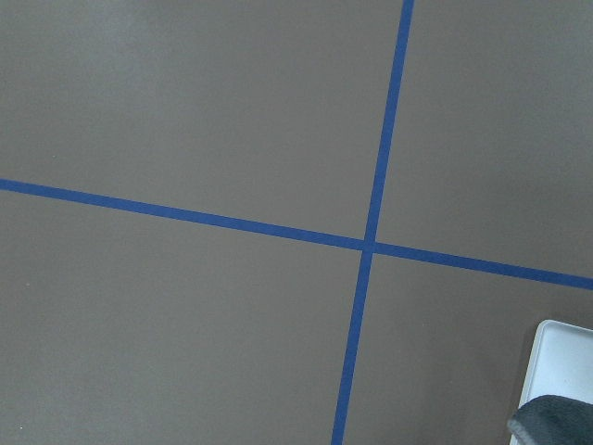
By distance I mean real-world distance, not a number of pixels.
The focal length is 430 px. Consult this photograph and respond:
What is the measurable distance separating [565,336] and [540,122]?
191 mm

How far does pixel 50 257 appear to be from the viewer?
1.321ft

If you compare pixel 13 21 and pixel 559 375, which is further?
pixel 13 21

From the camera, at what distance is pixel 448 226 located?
388 mm

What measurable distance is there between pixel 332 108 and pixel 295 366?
0.781 ft

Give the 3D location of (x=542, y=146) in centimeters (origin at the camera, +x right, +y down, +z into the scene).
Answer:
(22.1, -7.0, 38.8)

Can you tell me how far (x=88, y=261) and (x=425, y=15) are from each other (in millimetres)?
388

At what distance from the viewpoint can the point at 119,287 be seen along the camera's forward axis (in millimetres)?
398

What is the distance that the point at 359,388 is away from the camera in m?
0.384

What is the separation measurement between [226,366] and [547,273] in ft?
0.978

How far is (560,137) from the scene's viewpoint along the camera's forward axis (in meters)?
0.387

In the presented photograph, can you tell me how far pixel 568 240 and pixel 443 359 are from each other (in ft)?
0.503

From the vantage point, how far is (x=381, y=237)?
390mm

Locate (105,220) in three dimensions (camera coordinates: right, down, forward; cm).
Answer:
(-17.9, -0.5, 40.2)

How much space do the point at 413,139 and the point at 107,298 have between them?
31.7 centimetres

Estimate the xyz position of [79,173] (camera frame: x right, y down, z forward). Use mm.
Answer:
(-205, -48, 406)

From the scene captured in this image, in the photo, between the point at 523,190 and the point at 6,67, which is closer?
the point at 523,190

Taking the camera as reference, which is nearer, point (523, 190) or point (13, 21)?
point (523, 190)

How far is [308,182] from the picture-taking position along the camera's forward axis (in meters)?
0.396

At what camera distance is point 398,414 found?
0.381m

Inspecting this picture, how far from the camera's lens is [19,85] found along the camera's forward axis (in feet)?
1.354
